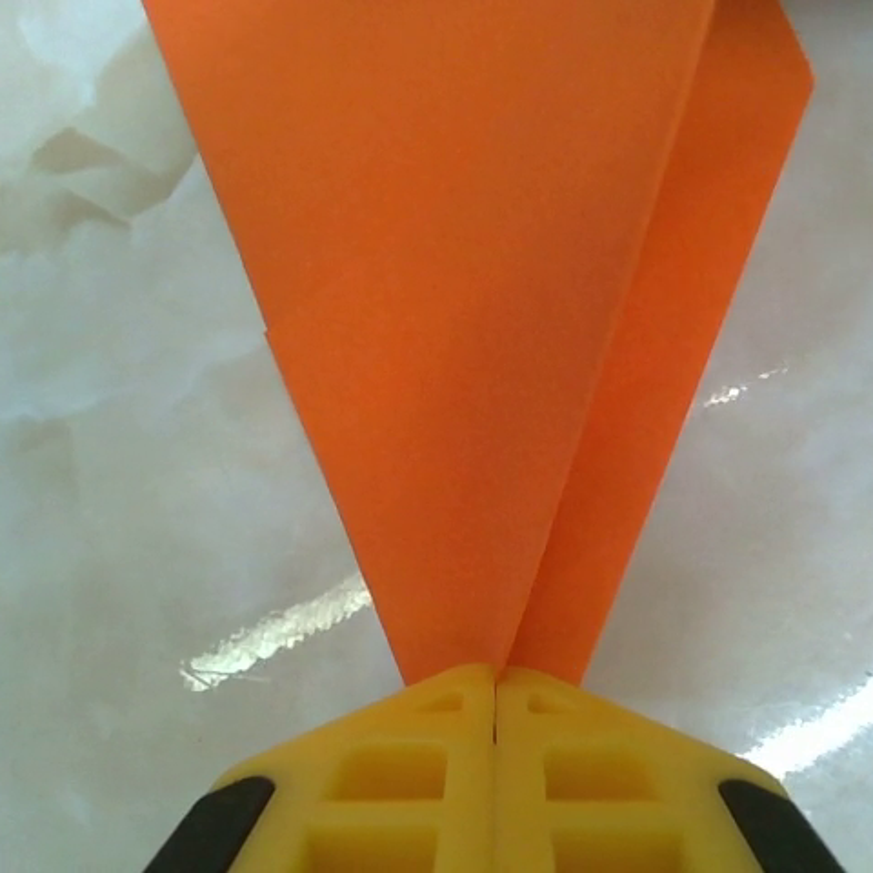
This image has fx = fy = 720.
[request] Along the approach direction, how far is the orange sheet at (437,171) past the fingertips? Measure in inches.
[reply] 2.0 inches
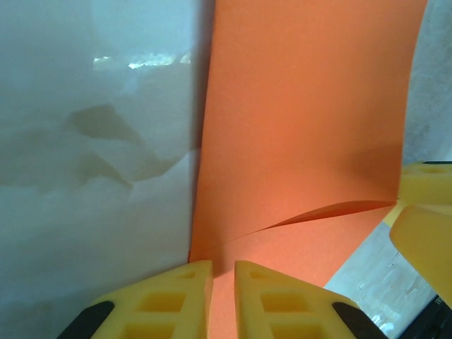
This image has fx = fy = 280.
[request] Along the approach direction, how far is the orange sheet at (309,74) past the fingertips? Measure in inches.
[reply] 0.8 inches
